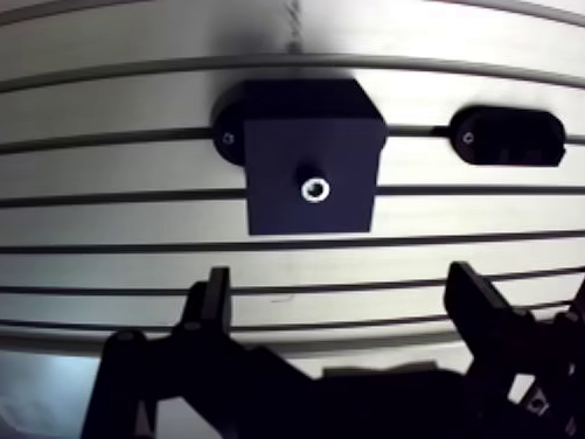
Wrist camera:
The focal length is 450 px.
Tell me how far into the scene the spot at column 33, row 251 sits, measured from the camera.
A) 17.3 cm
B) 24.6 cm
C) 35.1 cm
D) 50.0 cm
C
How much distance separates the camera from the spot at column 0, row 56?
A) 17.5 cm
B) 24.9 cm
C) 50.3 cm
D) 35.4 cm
B
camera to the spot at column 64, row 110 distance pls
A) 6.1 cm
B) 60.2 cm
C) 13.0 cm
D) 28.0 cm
D
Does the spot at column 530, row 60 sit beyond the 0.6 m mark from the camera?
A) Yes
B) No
B
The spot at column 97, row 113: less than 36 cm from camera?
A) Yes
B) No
A
